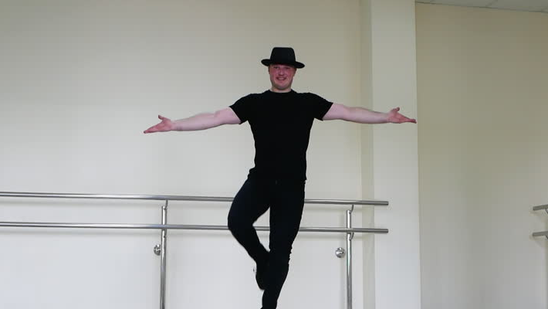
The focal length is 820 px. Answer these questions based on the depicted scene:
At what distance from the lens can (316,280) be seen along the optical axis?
656 cm

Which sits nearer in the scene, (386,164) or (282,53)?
(282,53)

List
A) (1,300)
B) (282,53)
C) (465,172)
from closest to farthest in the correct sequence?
1. (282,53)
2. (1,300)
3. (465,172)

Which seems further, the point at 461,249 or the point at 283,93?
the point at 461,249

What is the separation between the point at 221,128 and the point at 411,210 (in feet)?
5.46

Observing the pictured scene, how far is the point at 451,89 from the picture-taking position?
23.4 feet

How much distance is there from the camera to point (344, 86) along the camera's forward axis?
6.86 metres

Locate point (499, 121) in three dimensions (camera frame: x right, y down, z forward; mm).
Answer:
(1981, -288, 7216)

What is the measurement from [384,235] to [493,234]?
43.8 inches

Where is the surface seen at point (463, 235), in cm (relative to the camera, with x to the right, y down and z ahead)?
(161, 69, 699)

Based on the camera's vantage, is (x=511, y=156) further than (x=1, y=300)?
Yes

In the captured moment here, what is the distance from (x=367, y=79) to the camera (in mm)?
6769

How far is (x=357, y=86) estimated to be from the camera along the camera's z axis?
6.89 meters

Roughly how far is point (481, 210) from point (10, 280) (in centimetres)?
389

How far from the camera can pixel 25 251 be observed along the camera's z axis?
6075 millimetres

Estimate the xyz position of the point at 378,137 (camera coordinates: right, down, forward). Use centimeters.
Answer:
(84, -14, 663)

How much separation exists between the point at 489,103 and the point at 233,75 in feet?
7.53

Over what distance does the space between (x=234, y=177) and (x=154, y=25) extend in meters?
1.37

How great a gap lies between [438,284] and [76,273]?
2960 mm

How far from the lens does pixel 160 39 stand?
6.55 m

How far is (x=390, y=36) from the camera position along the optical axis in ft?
22.2

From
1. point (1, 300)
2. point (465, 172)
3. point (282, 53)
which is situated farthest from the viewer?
point (465, 172)

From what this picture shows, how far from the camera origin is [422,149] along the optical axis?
6985mm
